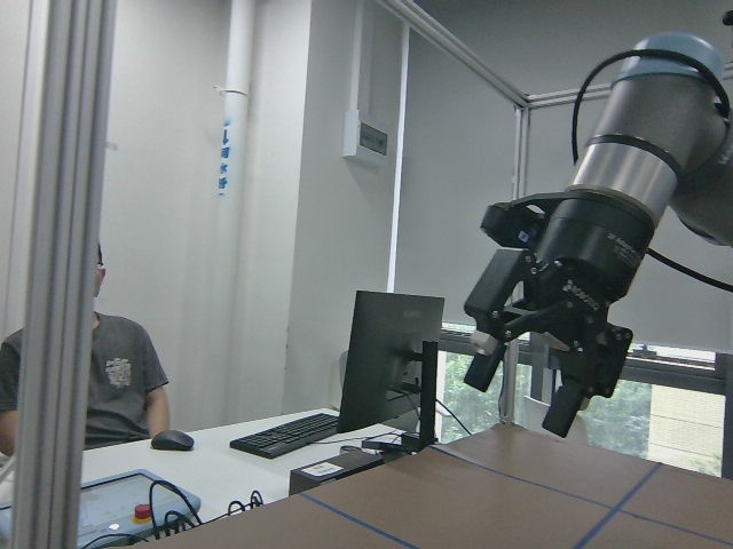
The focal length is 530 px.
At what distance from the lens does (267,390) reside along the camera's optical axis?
102.40 inches

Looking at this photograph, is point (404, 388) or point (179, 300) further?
point (179, 300)

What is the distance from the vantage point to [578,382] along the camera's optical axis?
41.9cm

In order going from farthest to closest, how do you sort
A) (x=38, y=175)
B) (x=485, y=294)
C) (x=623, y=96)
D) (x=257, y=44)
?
(x=257, y=44), (x=38, y=175), (x=623, y=96), (x=485, y=294)

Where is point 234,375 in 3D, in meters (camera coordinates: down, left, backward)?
(0.509, 0.679, -2.729)

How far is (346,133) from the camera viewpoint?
284.6 centimetres

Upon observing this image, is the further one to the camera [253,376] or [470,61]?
[253,376]

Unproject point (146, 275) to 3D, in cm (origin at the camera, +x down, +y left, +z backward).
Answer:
(-0.9, 110.7, -267.0)

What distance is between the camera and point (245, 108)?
2725 mm

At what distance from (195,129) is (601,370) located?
110.36 inches

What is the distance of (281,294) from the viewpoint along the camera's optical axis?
2606 mm

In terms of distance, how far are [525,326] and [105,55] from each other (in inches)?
20.83

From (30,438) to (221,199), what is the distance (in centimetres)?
225.0

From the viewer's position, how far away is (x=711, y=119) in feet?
1.393

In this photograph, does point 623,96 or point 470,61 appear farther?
point 470,61

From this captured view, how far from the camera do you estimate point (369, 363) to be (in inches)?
47.93

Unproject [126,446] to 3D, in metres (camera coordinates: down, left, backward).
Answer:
(0.433, 0.610, -1.350)

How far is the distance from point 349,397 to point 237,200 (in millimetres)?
1803

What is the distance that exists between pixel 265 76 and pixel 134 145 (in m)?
0.750

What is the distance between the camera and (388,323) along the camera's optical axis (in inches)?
50.25

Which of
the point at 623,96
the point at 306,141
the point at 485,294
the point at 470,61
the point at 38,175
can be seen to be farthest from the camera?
the point at 306,141

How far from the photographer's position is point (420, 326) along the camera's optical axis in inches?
57.24

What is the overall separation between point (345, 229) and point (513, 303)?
8.150 feet
